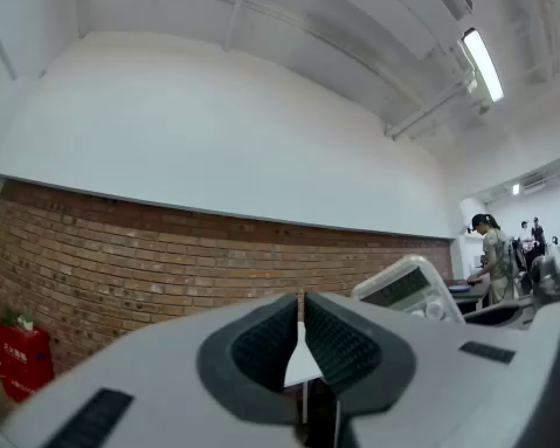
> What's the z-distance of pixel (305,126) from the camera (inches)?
53 inches
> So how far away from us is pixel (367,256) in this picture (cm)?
147 centimeters
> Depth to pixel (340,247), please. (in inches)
54 inches
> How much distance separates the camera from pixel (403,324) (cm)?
6 centimeters
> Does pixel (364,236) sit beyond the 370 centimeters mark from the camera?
no
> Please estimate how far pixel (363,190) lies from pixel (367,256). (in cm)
61 centimeters
